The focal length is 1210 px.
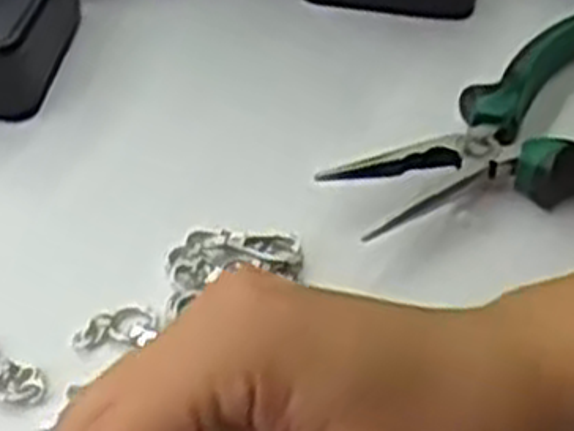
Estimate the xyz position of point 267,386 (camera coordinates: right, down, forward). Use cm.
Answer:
(-0.4, 3.7, 26.5)

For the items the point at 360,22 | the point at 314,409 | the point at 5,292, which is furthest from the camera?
the point at 360,22

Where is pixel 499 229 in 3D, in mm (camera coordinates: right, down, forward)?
(75, 5, 426)

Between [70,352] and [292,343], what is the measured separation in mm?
143

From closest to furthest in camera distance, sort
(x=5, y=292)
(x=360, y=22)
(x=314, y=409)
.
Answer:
(x=314, y=409)
(x=5, y=292)
(x=360, y=22)

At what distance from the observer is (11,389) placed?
1.247 ft

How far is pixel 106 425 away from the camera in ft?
0.890

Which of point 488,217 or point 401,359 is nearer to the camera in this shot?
point 401,359

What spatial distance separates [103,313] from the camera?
1.296ft

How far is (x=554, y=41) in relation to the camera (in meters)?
0.481

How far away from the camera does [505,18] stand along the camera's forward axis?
1.691 feet

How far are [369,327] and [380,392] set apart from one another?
1.6 centimetres

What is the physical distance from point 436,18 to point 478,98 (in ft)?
0.258

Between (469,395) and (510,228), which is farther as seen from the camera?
(510,228)

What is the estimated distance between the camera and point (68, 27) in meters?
0.486

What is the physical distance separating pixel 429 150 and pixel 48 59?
0.482ft

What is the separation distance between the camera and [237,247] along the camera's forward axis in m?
0.414

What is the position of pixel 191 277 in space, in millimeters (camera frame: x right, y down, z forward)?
(-31, 20, 405)

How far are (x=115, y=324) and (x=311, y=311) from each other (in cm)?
13.7

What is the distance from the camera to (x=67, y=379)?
1.257 ft

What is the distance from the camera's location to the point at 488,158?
0.428 metres

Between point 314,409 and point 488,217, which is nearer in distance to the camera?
point 314,409

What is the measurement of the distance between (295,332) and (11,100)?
9.14 inches
